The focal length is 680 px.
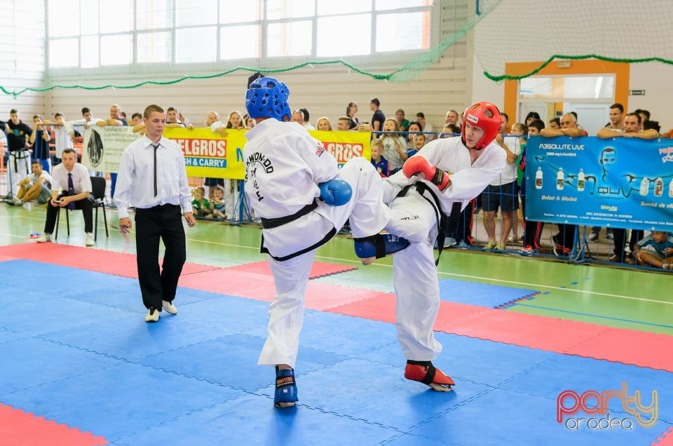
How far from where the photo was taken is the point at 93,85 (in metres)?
21.0

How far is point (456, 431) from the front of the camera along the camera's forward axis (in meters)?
3.78

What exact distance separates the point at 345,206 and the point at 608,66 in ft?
34.0

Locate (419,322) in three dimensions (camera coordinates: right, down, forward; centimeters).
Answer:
(53, 64, 436)

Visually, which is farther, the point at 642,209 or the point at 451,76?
the point at 451,76

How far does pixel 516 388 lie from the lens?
4.46 metres

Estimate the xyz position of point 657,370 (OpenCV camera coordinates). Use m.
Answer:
(2.28, 1.05, 4.85)

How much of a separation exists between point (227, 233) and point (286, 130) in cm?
765

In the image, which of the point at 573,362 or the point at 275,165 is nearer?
the point at 275,165

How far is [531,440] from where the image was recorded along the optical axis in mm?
3674

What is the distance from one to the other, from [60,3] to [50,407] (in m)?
21.1

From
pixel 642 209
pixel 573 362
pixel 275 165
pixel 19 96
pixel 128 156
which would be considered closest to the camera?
pixel 275 165

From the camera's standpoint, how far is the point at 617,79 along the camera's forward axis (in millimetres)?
12617

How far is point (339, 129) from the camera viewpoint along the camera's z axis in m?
11.3

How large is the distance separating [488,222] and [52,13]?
18.5 m

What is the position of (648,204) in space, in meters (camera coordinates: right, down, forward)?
(3.87, -0.23, 8.45)

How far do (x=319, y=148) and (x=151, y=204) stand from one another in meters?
2.57

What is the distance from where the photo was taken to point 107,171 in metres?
13.1

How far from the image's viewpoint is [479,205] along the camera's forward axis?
10.8 metres

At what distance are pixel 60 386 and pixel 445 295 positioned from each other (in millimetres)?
4067

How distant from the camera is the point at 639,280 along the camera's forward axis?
319 inches

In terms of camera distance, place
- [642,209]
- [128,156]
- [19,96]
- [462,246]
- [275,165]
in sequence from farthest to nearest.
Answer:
[19,96]
[462,246]
[642,209]
[128,156]
[275,165]

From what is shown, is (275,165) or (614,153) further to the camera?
(614,153)
